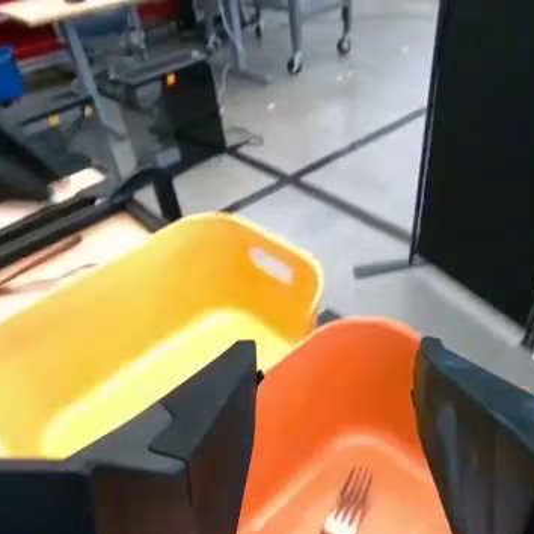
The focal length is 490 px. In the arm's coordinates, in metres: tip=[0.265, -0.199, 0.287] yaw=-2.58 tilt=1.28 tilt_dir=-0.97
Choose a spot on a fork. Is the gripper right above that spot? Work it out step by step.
Fork: pixel (349, 506)
Spot straight below the gripper: below the picture
Offset right in the picture ≈ -0.005 m
Offset up in the picture ≈ 0.109 m
Picture right, in the arm's axes = (cos(yaw), sin(yaw)) = (cos(-2.58), sin(-2.58)) = (-0.846, -0.533)
Picture up, in the arm's axes = (-sin(yaw), cos(yaw)) = (0.533, -0.846)
Move = offset right × picture right + offset up × picture up = -0.005 × (-0.846, -0.533) + 0.109 × (0.533, -0.846) = (0.062, -0.090) m
Target = tip + move = (0.265, -0.199) + (0.062, -0.090) = (0.327, -0.289) m
Distance to move = √(0.062² + (-0.090)²) = 0.109 m
Lined up (within 0.02 m)? 0.109 ≥ 0.02, so no
